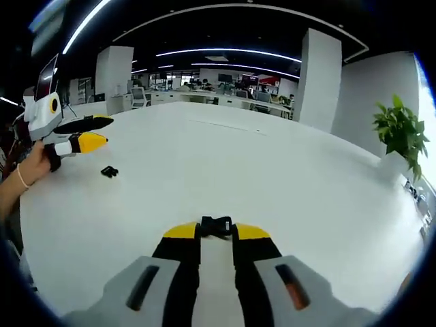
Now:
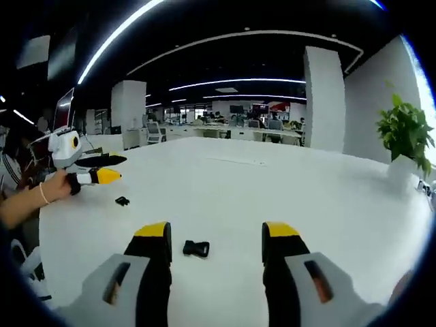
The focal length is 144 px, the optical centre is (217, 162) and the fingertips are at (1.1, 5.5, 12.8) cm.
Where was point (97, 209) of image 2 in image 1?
[82, 184]
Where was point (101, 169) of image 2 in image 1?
[84, 135]
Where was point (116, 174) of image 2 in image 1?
[102, 139]
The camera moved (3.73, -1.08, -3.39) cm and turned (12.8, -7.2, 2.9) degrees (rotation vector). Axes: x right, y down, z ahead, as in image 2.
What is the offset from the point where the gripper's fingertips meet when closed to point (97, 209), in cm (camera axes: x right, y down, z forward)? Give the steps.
In image 1: (82, 184)
Lens distortion: too large to triangulate
Estimated depth ≈ 19.0 cm
Right of the camera ≈ -22.6 cm
Down from the camera ≈ 8.8 cm
From the fingertips = (right, down, depth) - fingertips = (-22.6, 8.8, 19.0) - (1.1, 5.5, 12.8) = (-23.7, 3.3, 6.2) cm
Between the fingers? no
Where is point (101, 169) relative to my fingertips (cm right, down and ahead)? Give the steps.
In image 1: (84, 135)
Lens distortion: too large to triangulate
Estimated depth ≈ 21.7 cm
Right of the camera ≈ -22.9 cm
Down from the camera ≈ 1.4 cm
From the fingertips = (right, down, depth) - fingertips = (-22.9, 1.4, 21.7) - (1.1, 5.5, 12.8) = (-24.0, -4.1, 8.9) cm
Between the fingers? no
